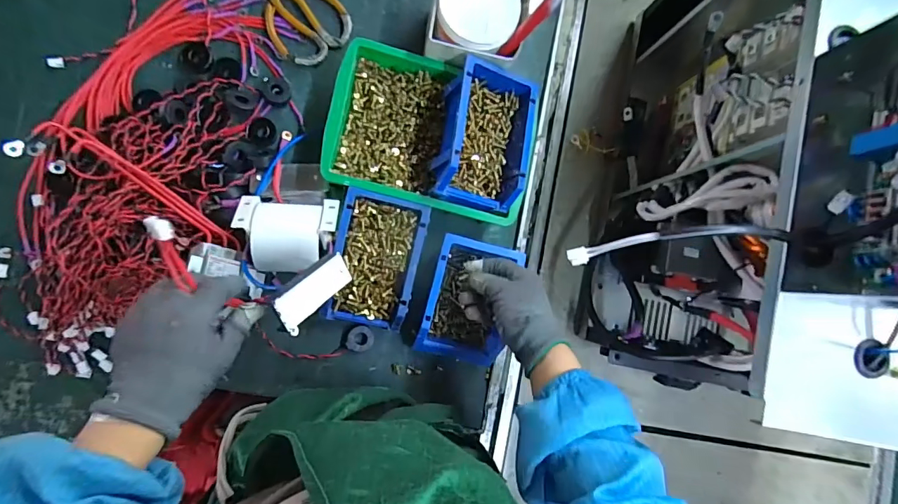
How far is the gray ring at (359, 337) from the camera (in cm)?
57.7
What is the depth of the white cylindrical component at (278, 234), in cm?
51.7
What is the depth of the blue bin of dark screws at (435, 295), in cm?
57.1
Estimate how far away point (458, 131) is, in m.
0.498
